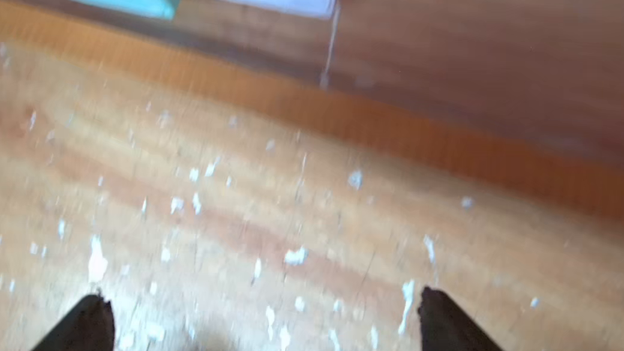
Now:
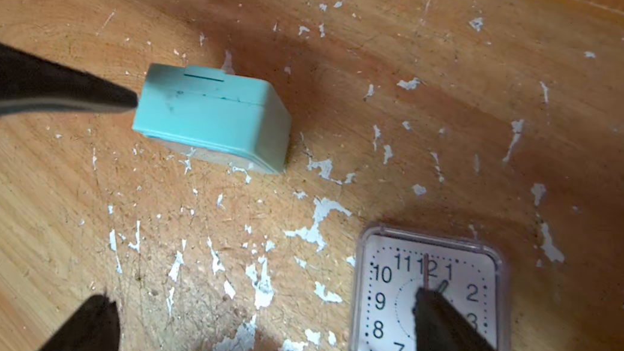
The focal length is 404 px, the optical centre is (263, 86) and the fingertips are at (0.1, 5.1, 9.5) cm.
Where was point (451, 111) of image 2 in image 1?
[341, 282]
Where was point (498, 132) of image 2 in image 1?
[390, 299]
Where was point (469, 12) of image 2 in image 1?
[346, 167]
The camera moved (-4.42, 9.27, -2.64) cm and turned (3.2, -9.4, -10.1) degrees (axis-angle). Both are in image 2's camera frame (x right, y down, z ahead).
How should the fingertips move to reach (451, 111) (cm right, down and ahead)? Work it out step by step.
Match in image 1: (341, 282)
Lens distortion: small
Corrected for the turn = (341, 282) rotated by (-3.2, 9.4, 10.1) degrees = (375, 337)
Disparity in y = 337 - 111 = 226 px
Pixels from centre = 337 - 86 = 251 px
Depth = (focal length · move down - pixels from centre · move ahead) / disparity = (404 · 9.27 - 251 · (-2.64)) / 226 = (3745.08 - (-662.64)) / 226 = 4407.72 / 226 = 19.5 cm
Right of the camera = (x - centre x) · depth / focal length = (451 - 263) · 19.5 / 404 = 9.1 cm
Down from the camera = (y - centre y) · depth / focal length = (111 - 86) · 19.5 / 404 = 1.2 cm
From the fingertips = (right, down, depth) - fingertips = (9.1, 1.2, 19.5) - (0.1, 5.1, 9.5) = (9.0, -3.9, 10.0) cm
Between the fingers? no
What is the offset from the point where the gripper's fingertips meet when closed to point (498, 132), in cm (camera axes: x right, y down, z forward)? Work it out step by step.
Match in image 1: (390, 299)
Lens distortion: small
Corrected for the turn = (390, 299) rotated by (-3.2, 9.4, 10.1) degrees = (426, 370)
Disparity in y = 370 - 132 = 238 px
Pixels from centre = 370 - 86 = 284 px
Depth = (focal length · move down - pixels from centre · move ahead) / disparity = (404 · 9.27 - 284 · (-2.64)) / 238 = (3745.08 - (-749.76)) / 238 = 4494.84 / 238 = 18.9 cm
Right of the camera = (x - centre x) · depth / focal length = (498 - 263) · 18.9 / 404 = 11.0 cm
Down from the camera = (y - centre y) · depth / focal length = (132 - 86) · 18.9 / 404 = 2.2 cm
From the fingertips = (right, down, depth) - fingertips = (11.0, 2.2, 18.9) - (0.1, 5.1, 9.5) = (10.9, -2.9, 9.4) cm
Between the fingers? no
